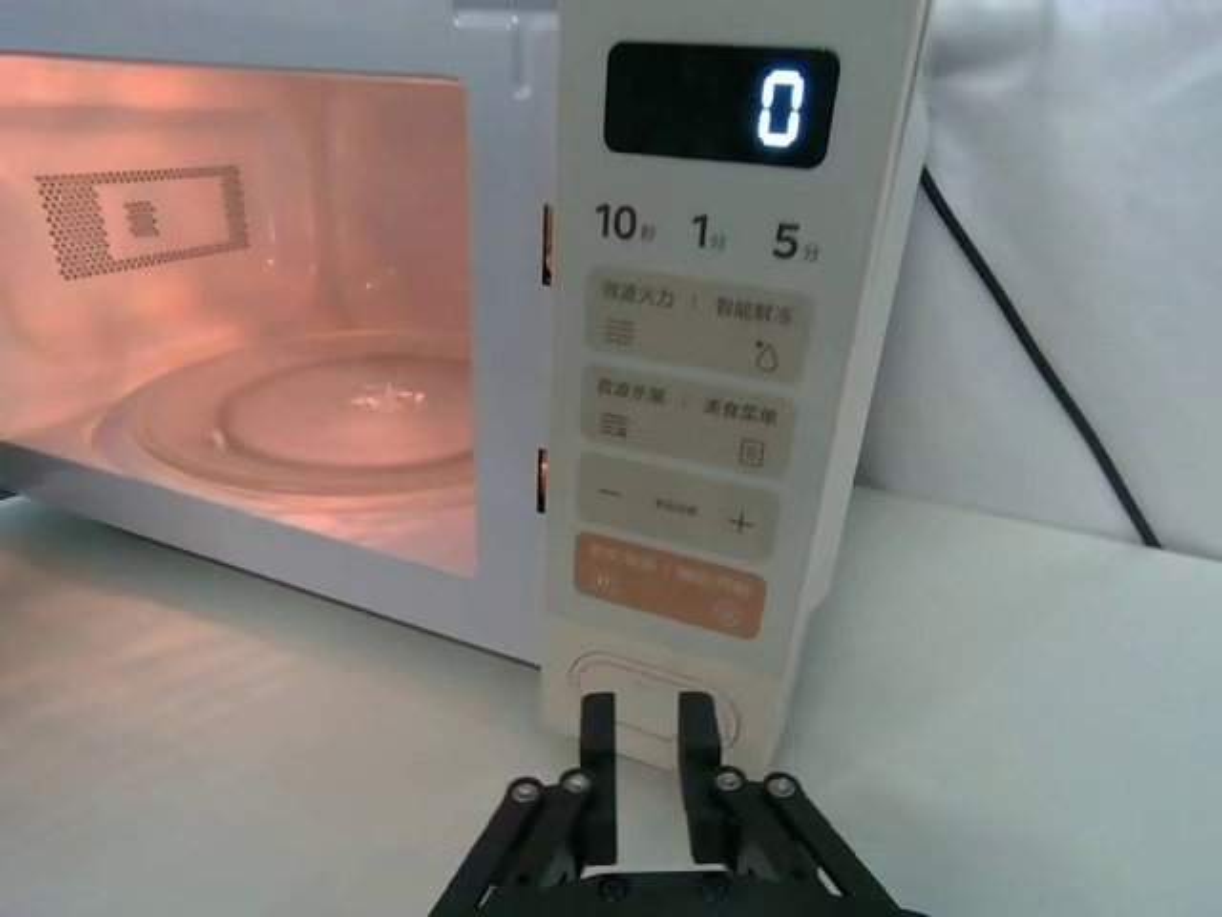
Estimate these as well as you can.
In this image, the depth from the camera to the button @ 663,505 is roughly 21.4cm.
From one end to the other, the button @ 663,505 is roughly 5.8cm.
